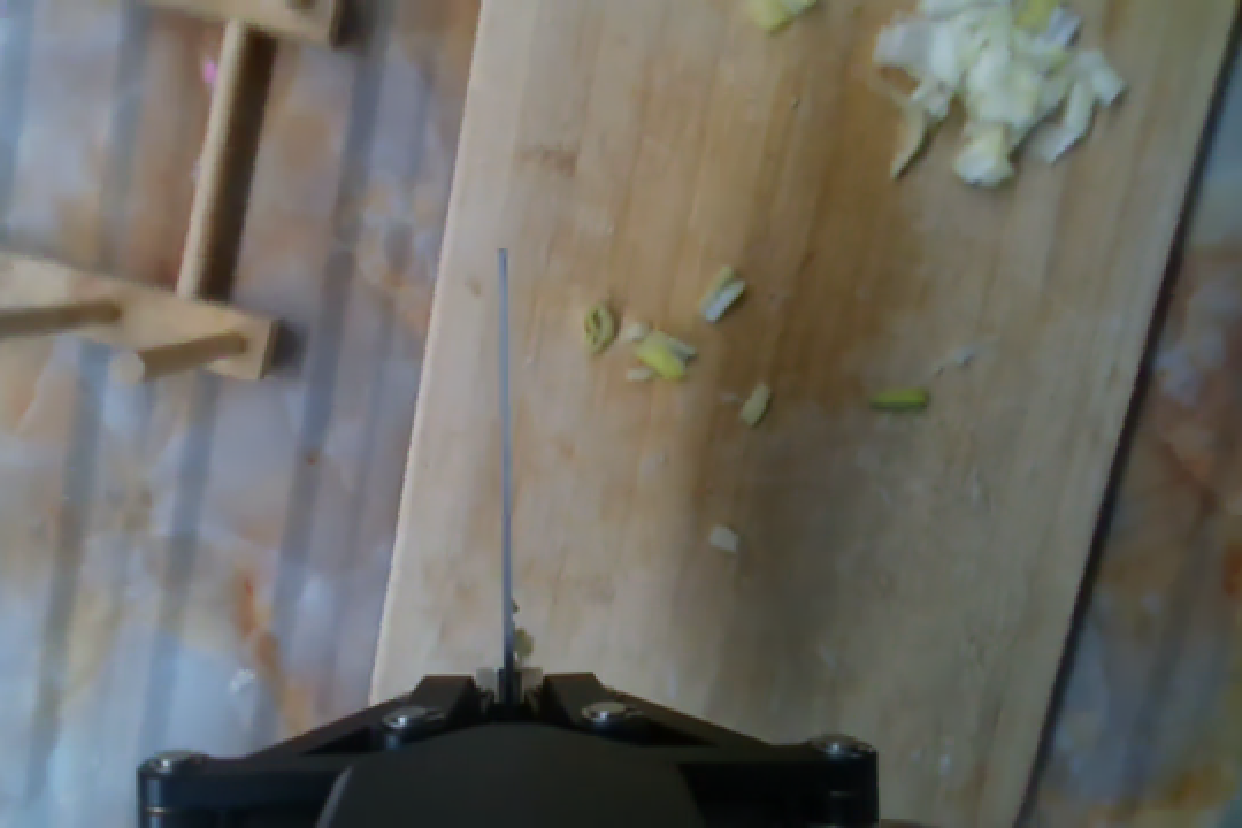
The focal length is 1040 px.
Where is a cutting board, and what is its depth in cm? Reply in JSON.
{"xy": [677, 139], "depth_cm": 33.8}
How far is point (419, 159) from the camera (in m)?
0.357
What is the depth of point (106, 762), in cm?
38.7
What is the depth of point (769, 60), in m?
0.334
